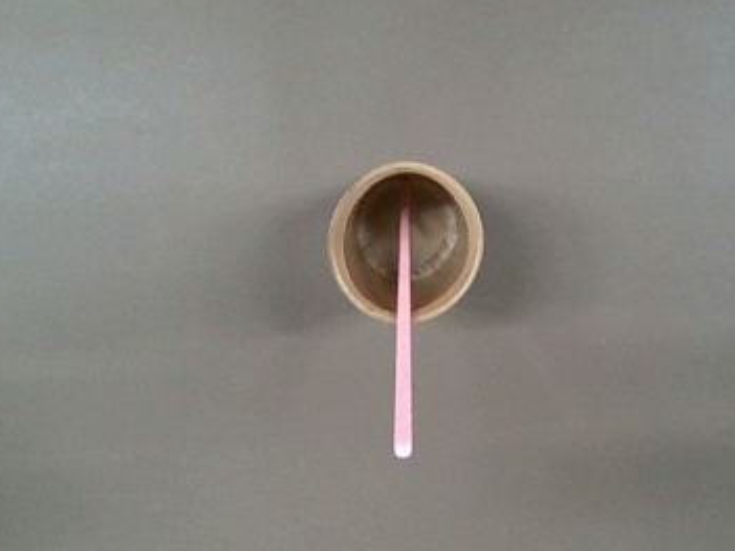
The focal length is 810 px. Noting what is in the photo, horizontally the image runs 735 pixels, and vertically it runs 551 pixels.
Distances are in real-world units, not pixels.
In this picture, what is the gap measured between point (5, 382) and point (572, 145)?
415 millimetres

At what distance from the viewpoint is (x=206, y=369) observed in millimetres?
556

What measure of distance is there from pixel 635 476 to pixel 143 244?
14.54 inches

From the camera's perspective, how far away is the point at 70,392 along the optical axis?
22.17 inches

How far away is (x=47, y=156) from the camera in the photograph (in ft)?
1.790

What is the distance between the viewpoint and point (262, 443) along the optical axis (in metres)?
0.559

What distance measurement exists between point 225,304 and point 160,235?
0.063 meters

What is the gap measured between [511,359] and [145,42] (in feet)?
1.043

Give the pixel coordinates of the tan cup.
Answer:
(442, 246)

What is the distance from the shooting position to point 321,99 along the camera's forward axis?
20.91 inches

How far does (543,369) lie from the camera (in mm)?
542

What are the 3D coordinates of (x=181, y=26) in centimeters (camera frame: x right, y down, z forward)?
(-12.0, -16.1, 53.1)

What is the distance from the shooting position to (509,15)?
518mm

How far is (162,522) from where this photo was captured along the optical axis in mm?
570

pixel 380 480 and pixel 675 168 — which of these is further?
pixel 380 480

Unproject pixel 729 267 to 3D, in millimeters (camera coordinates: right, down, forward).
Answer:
(242, -5, 527)

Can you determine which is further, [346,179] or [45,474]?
[45,474]

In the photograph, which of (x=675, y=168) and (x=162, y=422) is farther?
(x=162, y=422)

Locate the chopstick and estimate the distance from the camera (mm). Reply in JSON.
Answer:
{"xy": [405, 367], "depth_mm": 392}
